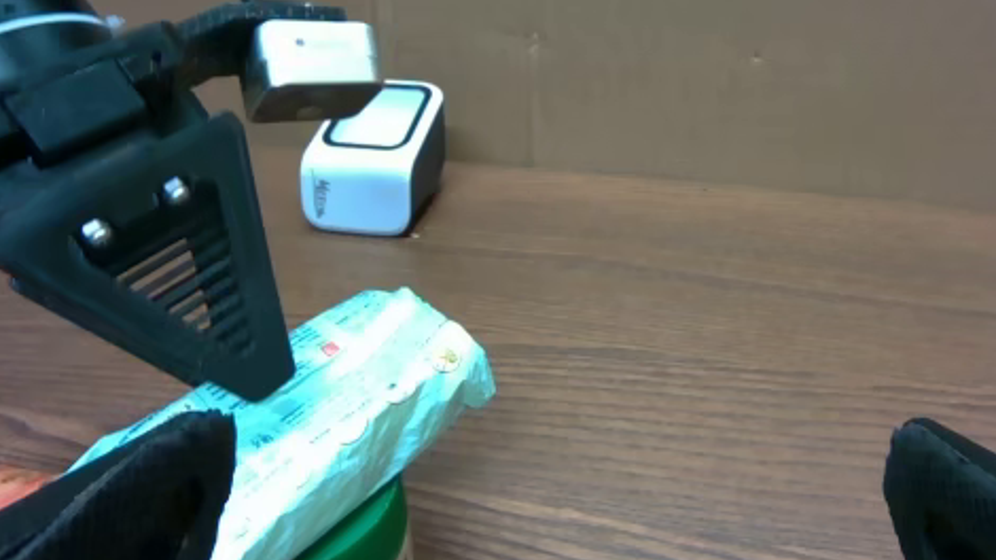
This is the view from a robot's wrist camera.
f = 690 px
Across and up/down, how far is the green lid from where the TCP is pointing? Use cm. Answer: left 5.8 cm, down 9.2 cm
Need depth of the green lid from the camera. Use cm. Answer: 18.8 cm
